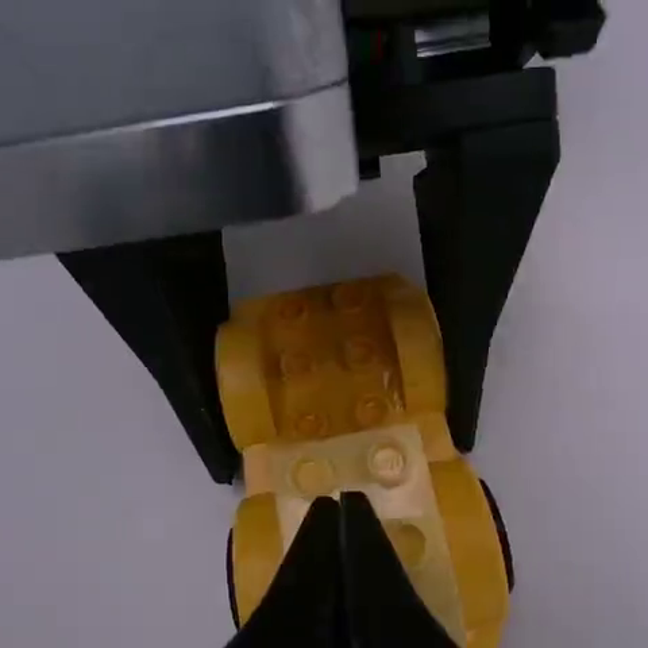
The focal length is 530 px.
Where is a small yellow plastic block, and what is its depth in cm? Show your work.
Position in the image: (332, 370)
Opposite edges: (245, 479), (461, 460)
Apparent size = sqrt((461 - 245)**2 + (479 - 460)**2) = 217 px
True size ~ 5.0 cm
Depth = focal length * true size / apparent size = 530 * 5.0 / 217 = 12.2 cm
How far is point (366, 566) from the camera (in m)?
0.066
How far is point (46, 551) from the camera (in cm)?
14.5
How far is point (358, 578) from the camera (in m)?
0.063
